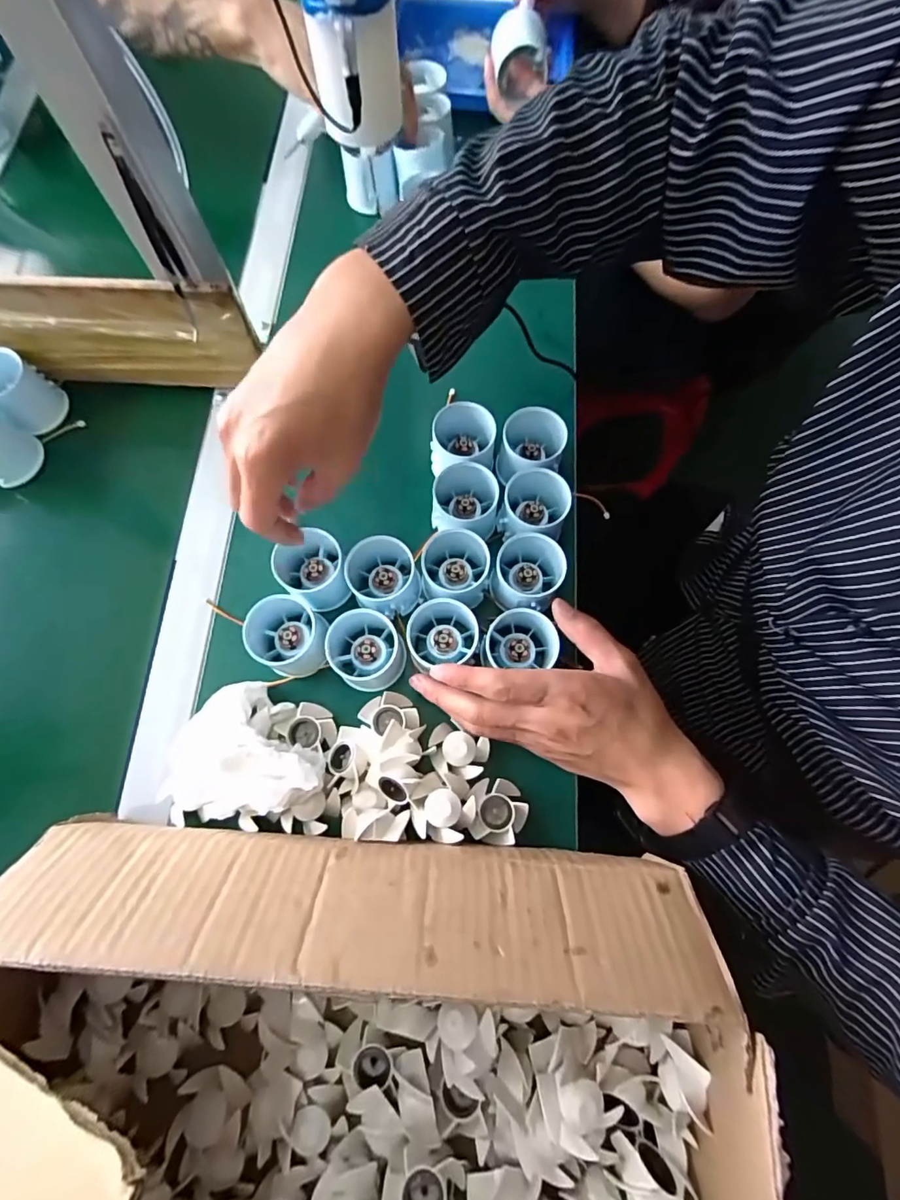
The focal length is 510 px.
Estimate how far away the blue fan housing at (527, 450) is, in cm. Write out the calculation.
Endpoints: (555, 412), (504, 485)
True size: about 7.5 cm
Size in pixels = sqrt((555 - 504)^2 + (485 - 412)^2) = 89 px
Depth = focal length * true size / size in pixels = 510 * 7.5 / 89 = 43.0 cm
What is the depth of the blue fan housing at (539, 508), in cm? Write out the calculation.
Endpoints: (502, 504), (572, 504)
True size: about 5.6 cm
Size in pixels = 572 - 502 = 70 px
Depth = focal length * true size / size in pixels = 510 * 5.6 / 70 = 40.8 cm
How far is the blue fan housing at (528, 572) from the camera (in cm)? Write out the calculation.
Endpoints: (529, 533), (529, 609)
True size: about 5.9 cm
Size in pixels = 609 - 533 = 76 px
Depth = focal length * true size / size in pixels = 510 * 5.9 / 76 = 39.6 cm
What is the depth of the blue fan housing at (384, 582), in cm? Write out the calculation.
Endpoints: (391, 536), (392, 619)
True size: about 6.5 cm
Size in pixels = sqrt((392 - 391)^2 + (619 - 536)^2) = 83 px
Depth = focal length * true size / size in pixels = 510 * 6.5 / 83 = 39.9 cm
